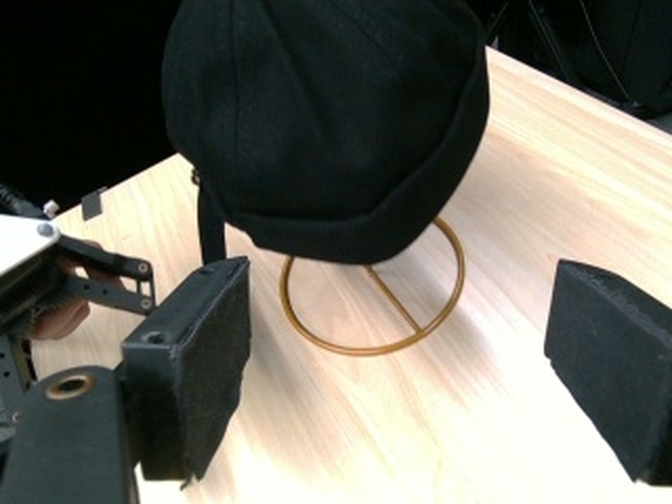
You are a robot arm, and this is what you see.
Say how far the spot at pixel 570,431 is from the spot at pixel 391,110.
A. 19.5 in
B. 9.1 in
B. 9.1 in

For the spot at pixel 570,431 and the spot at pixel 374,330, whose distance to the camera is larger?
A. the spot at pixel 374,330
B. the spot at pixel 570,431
A. the spot at pixel 374,330

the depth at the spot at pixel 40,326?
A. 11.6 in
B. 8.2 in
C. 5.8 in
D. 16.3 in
A. 11.6 in

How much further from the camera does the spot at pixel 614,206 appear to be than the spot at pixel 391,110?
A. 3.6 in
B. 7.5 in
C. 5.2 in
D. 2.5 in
B. 7.5 in

